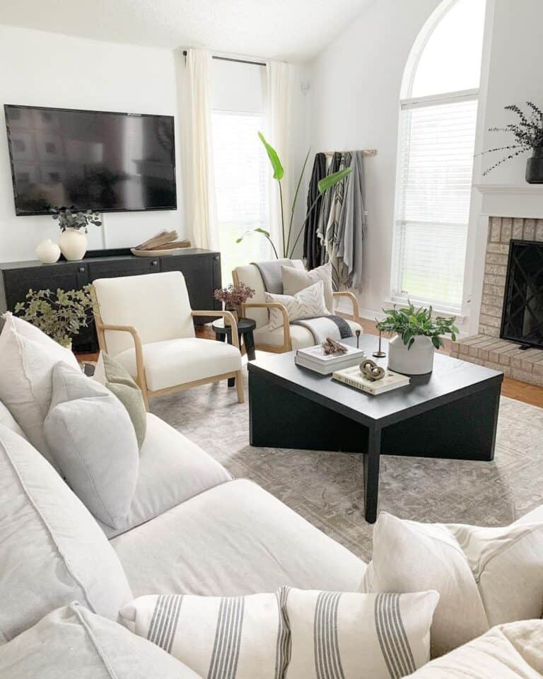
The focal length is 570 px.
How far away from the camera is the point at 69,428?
148 cm

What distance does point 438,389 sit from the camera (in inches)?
102

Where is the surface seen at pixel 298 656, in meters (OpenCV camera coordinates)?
(0.04, 0.49, 0.88)

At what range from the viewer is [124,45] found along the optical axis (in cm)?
493

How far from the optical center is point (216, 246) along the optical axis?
18.6ft

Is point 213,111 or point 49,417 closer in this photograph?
point 49,417

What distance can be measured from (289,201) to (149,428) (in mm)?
4441

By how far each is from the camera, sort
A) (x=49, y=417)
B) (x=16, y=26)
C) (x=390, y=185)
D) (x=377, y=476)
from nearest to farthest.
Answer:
1. (x=49, y=417)
2. (x=377, y=476)
3. (x=16, y=26)
4. (x=390, y=185)

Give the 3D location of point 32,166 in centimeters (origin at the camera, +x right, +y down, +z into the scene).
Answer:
(-194, -140, 464)

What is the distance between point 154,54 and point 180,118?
0.57 m

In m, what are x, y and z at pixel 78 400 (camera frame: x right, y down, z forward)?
(-0.53, 0.17, 1.56)

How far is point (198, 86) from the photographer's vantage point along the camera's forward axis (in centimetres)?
527

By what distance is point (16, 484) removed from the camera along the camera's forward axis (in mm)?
1099

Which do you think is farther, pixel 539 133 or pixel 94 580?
pixel 539 133

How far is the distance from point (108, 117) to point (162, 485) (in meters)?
4.04

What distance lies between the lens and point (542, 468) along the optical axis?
109 inches

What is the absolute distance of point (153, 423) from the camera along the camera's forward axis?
228cm

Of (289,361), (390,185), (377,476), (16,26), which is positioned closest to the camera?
(377,476)

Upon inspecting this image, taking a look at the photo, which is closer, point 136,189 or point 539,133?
point 539,133

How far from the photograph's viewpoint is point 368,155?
5.55 meters

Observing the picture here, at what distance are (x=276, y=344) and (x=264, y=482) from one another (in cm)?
137

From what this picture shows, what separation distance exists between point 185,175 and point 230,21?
1.38 m

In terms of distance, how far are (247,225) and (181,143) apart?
1.08 meters
